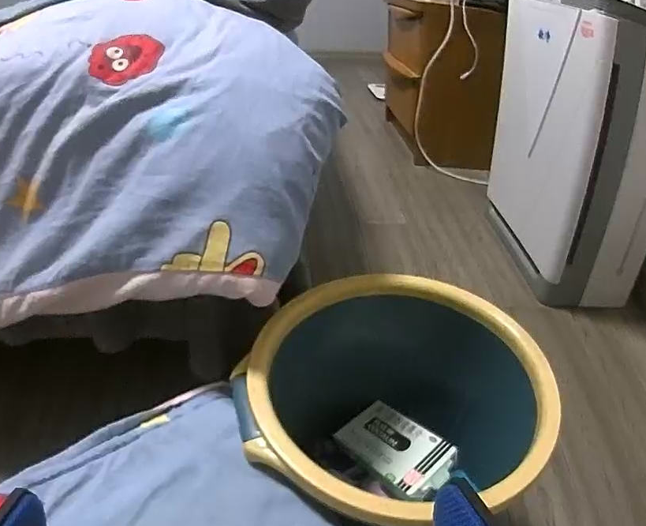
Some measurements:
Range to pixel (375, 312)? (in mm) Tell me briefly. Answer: Maybe 485 millimeters.
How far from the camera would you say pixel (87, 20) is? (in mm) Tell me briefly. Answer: The camera is 473 millimeters from pixel (87, 20).
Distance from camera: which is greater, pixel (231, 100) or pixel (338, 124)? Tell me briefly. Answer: Pixel (338, 124) is further.
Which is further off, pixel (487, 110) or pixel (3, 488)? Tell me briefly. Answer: Pixel (487, 110) is the farther one.
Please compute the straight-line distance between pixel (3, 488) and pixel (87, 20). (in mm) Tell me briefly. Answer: Roughly 503 millimeters.
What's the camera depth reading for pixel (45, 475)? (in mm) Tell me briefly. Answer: Roughly 294 millimeters.
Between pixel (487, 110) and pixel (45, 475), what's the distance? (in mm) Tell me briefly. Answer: Straight line: 1374 millimeters.
